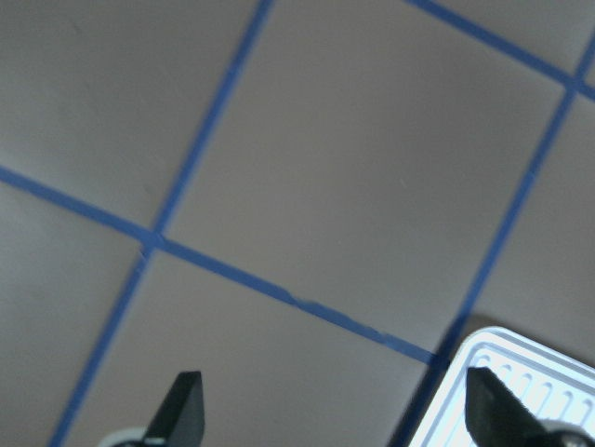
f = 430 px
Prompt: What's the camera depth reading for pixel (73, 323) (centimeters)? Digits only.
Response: 31.3

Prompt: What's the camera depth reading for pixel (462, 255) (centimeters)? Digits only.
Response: 33.2

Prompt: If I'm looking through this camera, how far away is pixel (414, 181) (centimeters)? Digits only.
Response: 32.4

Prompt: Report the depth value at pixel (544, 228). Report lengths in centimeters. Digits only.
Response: 33.6

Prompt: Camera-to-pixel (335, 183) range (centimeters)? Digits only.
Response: 32.0

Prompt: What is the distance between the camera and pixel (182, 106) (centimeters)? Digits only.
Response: 30.6

